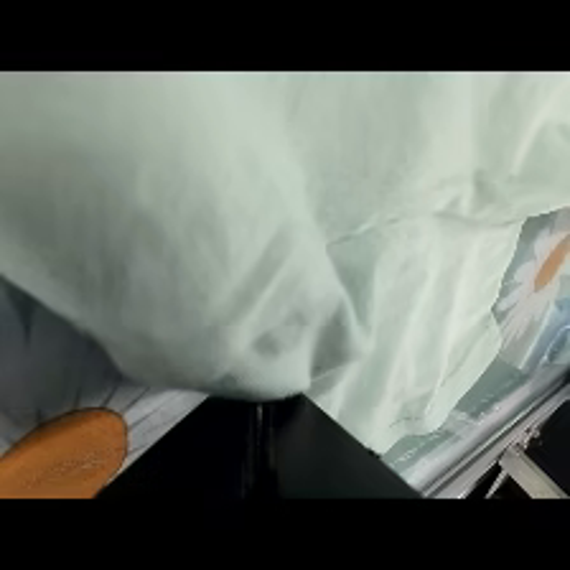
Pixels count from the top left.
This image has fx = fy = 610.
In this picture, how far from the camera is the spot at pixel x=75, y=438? 0.135 metres
